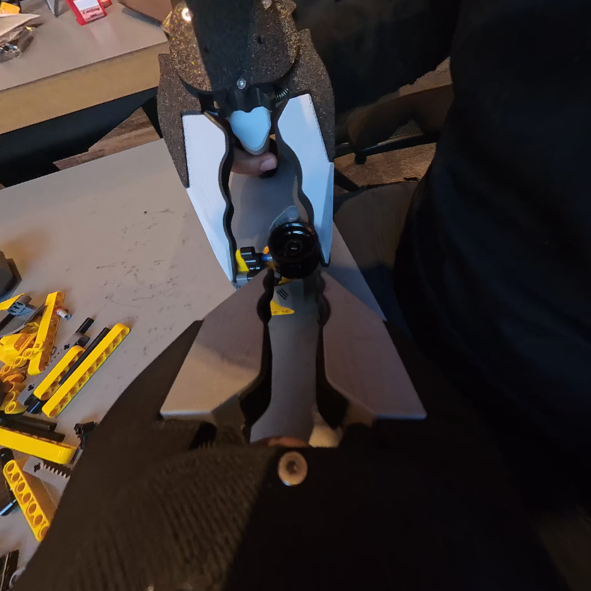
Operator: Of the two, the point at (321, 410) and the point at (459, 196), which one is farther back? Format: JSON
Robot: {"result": "point at (459, 196)"}
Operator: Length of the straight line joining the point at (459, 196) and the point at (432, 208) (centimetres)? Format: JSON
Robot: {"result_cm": 2.5}
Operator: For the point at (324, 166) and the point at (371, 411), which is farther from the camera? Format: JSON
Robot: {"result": "point at (324, 166)"}
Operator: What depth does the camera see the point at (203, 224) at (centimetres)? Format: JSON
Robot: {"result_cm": 15.8}
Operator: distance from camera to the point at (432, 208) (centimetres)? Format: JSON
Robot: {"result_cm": 20.2}
